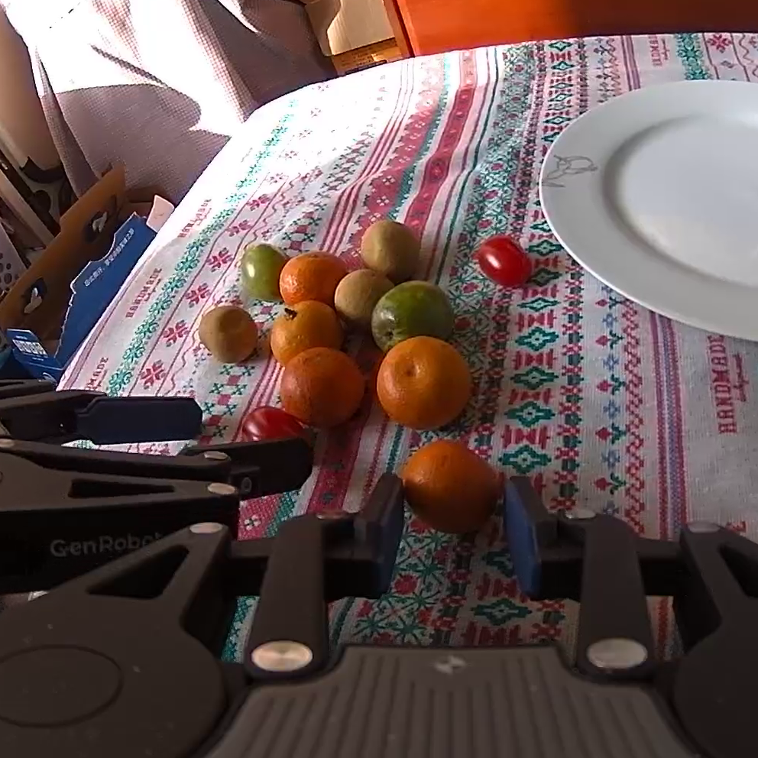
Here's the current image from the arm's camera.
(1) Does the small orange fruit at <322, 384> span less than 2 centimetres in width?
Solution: No.
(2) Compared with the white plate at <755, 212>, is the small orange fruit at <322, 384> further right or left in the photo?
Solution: Left.
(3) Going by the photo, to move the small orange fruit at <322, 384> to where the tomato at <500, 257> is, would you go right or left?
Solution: Right.
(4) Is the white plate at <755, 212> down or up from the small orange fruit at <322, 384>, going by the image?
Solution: Up.
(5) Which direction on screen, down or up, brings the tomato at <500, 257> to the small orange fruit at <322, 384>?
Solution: Down.
